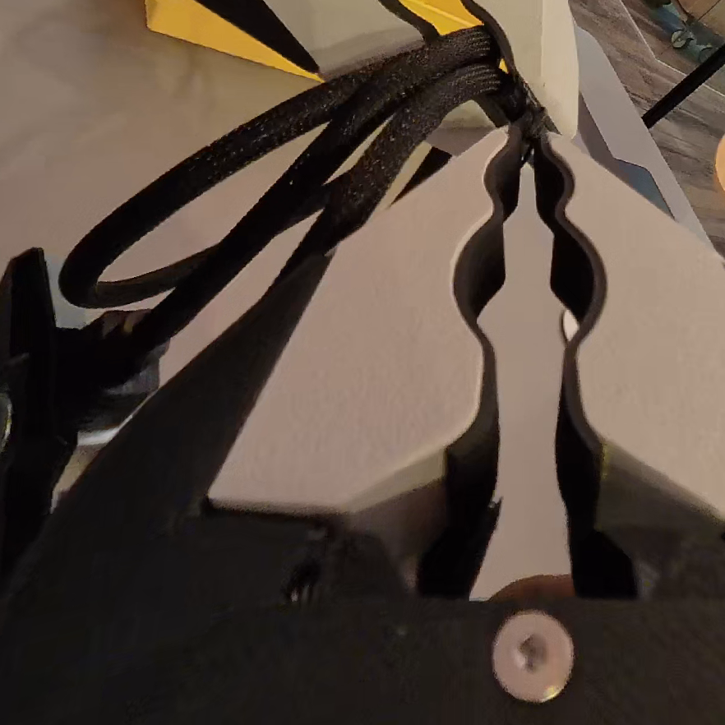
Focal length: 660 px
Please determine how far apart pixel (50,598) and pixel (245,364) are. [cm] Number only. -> 2.7
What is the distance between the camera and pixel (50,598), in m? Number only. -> 0.071
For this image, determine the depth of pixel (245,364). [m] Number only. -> 0.086
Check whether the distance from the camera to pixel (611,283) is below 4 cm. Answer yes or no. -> No
